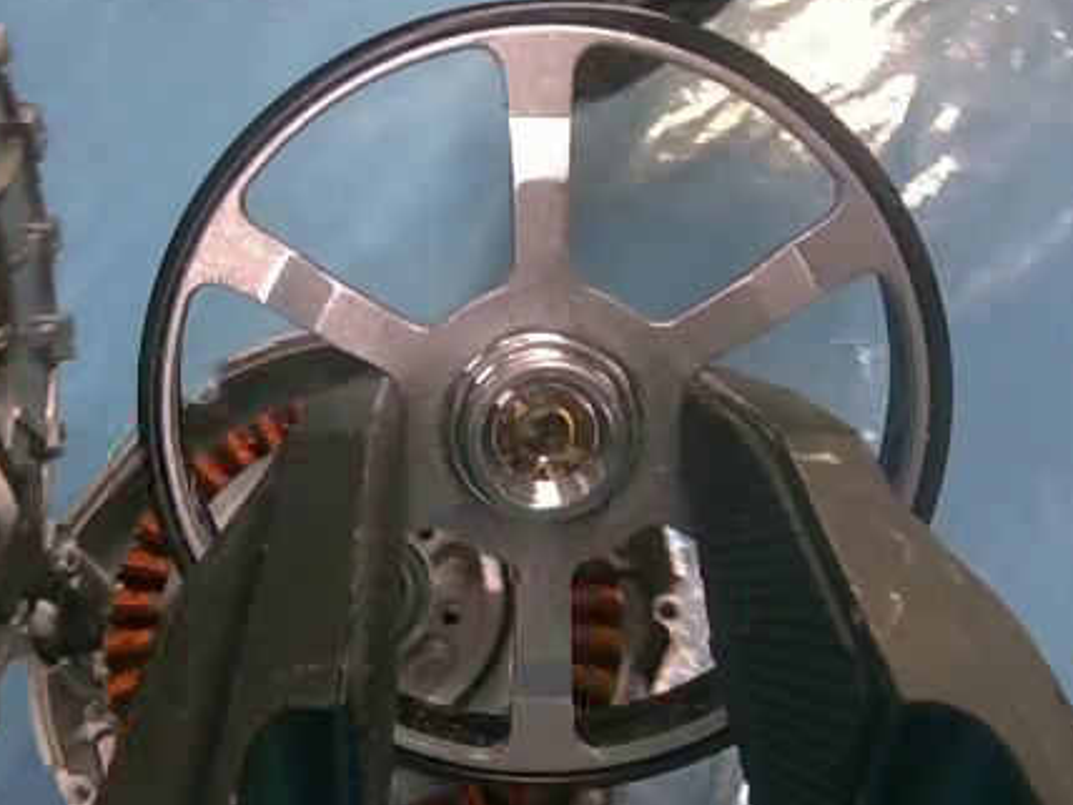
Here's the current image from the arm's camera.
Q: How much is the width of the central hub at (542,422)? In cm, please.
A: About 1.8 cm
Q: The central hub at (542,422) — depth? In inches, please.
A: About 3.8 in
